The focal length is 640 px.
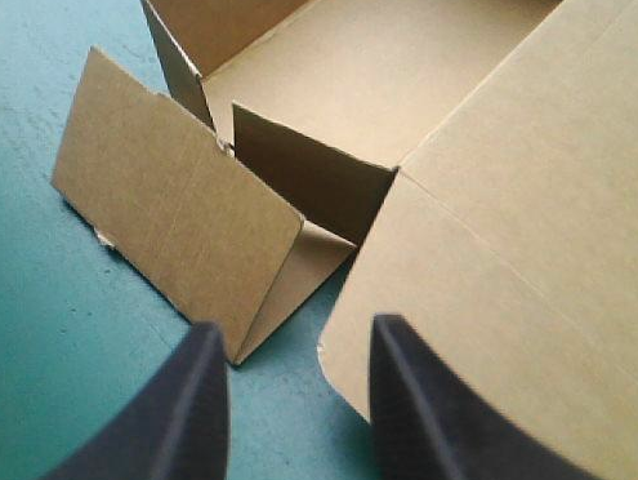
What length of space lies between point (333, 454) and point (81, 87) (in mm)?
244

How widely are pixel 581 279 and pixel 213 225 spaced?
17.6cm

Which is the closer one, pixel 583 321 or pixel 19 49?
pixel 583 321

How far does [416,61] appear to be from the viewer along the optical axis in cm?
45.3

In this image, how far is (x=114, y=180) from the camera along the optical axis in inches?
14.14

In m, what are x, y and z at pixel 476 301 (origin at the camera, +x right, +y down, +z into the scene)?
(0.057, 0.022, 0.239)

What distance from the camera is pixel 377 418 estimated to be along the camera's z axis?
111 millimetres

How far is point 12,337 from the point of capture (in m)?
0.359

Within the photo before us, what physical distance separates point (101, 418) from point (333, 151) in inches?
7.34

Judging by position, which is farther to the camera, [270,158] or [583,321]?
[270,158]

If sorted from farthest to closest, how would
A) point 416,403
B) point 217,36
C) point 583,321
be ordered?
point 217,36
point 583,321
point 416,403

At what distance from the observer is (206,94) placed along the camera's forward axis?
0.434 m

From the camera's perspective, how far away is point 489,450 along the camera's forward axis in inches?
3.00

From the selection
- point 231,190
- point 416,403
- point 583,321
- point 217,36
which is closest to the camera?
point 416,403

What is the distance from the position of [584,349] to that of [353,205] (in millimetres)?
140

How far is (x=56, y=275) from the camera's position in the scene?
0.378 metres

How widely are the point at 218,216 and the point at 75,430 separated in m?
0.135

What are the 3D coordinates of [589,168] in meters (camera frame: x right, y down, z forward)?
(0.101, -0.027, 0.243)

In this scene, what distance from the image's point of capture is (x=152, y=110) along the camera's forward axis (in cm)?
33.2

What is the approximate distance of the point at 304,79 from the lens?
1.455ft

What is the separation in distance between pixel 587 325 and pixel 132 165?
240 mm

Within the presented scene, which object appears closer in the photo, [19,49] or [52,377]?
[52,377]

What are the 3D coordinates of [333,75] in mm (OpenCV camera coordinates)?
(10, -117, 446)
